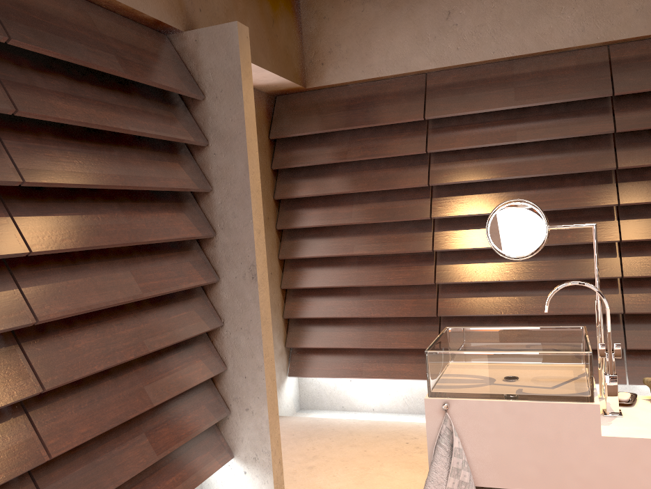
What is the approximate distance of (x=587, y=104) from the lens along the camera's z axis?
3.32 meters

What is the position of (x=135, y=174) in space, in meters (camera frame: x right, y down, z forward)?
(-0.66, -0.24, 2.14)

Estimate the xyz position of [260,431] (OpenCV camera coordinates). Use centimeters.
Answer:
(-27, 78, 258)

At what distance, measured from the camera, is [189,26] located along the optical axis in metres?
2.62

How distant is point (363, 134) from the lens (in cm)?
375

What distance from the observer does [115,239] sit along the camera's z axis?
2001 mm

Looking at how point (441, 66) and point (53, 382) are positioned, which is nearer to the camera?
point (53, 382)

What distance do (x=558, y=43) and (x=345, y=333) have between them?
2.04 meters

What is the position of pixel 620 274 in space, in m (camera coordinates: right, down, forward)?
(1.54, 0.16, 3.23)

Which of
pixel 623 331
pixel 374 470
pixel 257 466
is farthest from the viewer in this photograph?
pixel 623 331

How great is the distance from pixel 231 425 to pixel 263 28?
2050 millimetres

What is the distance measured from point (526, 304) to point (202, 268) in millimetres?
1868

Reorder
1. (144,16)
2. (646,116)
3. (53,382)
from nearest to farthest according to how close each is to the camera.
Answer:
(53,382) < (144,16) < (646,116)

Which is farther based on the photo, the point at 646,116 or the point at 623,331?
the point at 623,331

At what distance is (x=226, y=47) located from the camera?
2.52m

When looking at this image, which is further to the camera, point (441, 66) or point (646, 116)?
point (441, 66)

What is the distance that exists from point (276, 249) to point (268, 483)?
64.6 inches

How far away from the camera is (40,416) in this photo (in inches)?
68.4

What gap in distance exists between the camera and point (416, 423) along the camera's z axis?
3.47 metres

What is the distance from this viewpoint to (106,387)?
2.00 meters

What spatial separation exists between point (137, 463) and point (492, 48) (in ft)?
9.12

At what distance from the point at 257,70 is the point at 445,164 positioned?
1.19m

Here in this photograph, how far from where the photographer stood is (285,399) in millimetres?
3897
